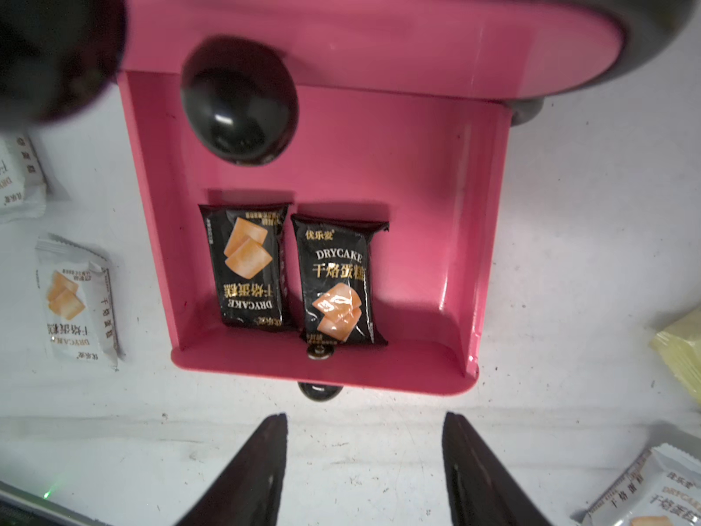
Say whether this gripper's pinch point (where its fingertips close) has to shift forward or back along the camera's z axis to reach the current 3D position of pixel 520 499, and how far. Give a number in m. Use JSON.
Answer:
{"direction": "back", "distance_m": 0.035}

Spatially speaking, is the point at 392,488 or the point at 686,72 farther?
the point at 392,488

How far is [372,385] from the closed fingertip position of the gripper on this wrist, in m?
0.061

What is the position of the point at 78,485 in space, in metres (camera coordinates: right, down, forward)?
(-0.237, 0.181, 0.272)

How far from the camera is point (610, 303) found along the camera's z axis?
0.163m

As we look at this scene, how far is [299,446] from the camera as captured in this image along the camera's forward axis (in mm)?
224

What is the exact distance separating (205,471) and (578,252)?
1.008 ft

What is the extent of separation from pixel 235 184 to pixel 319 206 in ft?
0.176

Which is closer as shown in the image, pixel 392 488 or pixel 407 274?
pixel 407 274

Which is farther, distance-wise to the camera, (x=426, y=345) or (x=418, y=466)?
(x=418, y=466)

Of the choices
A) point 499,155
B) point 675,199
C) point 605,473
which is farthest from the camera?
point 605,473

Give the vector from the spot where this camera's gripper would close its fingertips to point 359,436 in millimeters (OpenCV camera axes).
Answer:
(0, 67, 119)

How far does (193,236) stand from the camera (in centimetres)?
18.6

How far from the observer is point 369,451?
0.705 feet

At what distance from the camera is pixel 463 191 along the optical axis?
0.538 ft

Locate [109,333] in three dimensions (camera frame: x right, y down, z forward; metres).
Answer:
(-0.178, 0.049, 0.229)

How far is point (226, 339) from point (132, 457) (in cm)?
16.3

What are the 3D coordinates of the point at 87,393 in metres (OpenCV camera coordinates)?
(-0.208, 0.097, 0.247)

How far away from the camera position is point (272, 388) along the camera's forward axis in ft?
0.712

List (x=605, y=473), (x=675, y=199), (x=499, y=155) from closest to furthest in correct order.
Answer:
(x=499, y=155) → (x=675, y=199) → (x=605, y=473)

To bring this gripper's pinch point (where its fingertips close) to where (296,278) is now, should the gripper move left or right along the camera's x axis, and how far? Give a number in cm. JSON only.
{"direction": "left", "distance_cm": 4.0}

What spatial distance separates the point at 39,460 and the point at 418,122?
0.403 m

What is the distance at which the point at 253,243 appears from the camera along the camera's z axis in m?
0.174

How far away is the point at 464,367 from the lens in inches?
6.04

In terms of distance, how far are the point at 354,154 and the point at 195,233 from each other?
10.6 centimetres

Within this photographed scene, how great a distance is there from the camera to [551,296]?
168 mm

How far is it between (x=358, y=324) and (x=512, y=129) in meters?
0.131
